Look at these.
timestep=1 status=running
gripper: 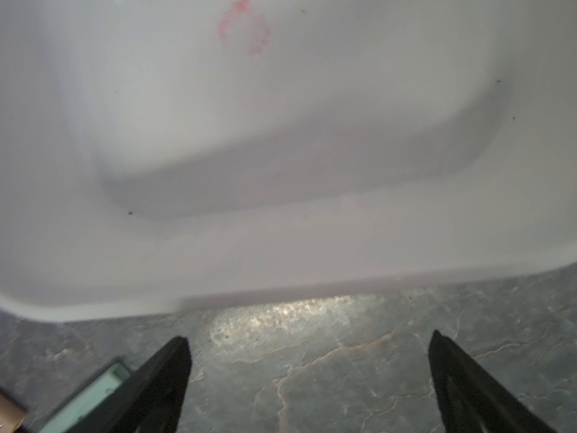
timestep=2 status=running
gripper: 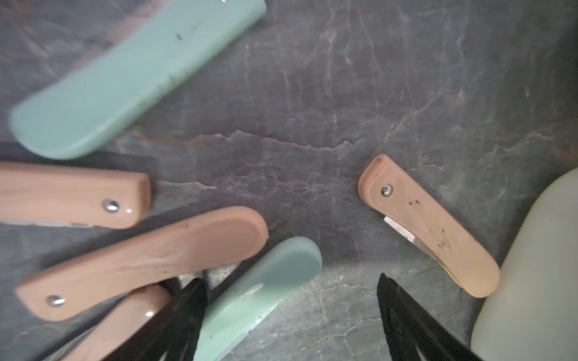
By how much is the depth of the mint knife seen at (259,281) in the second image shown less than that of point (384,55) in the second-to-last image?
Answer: 1.1 inches.
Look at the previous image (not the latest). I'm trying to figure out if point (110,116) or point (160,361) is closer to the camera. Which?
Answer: Point (160,361).
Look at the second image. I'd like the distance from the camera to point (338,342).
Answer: About 4.5 inches.
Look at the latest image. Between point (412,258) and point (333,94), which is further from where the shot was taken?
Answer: Point (412,258).
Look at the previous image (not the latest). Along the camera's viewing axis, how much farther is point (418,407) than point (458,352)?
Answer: About 2.8 inches.
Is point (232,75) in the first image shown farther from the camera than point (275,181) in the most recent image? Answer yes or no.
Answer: Yes.
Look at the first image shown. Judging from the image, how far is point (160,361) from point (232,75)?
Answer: About 4.7 inches.
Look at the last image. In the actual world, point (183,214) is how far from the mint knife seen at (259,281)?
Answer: About 1.8 inches.
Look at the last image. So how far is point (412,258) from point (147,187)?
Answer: About 5.3 inches.
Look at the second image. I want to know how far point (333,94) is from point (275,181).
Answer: About 1.8 inches.
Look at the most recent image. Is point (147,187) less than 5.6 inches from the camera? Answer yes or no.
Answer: Yes.
